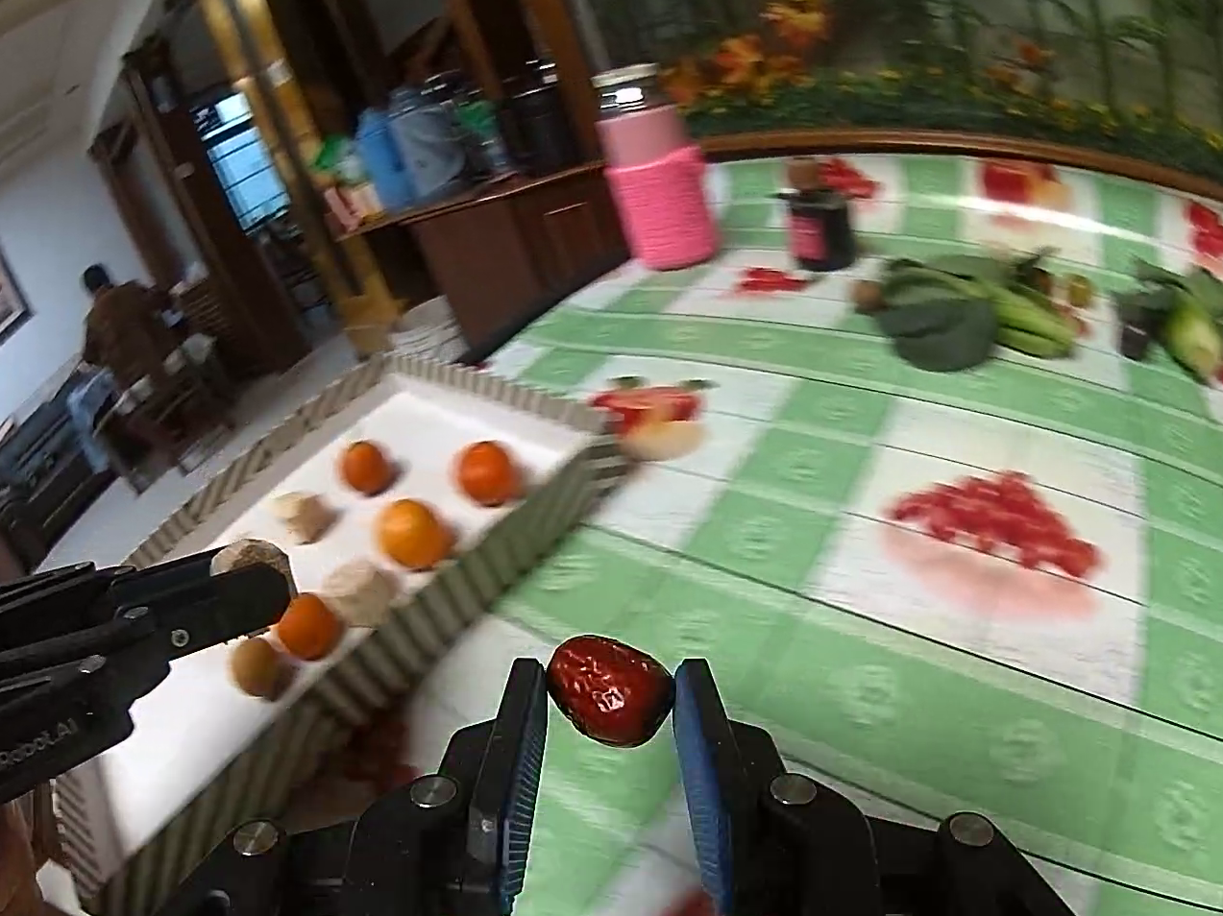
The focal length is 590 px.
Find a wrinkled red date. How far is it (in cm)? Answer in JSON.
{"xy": [609, 689], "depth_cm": 11.2}
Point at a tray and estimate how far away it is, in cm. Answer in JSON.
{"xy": [441, 414], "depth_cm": 37.4}
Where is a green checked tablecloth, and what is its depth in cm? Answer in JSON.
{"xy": [883, 615], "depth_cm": 19.4}
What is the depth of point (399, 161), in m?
1.409
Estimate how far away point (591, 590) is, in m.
0.244
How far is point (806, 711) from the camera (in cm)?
17.8
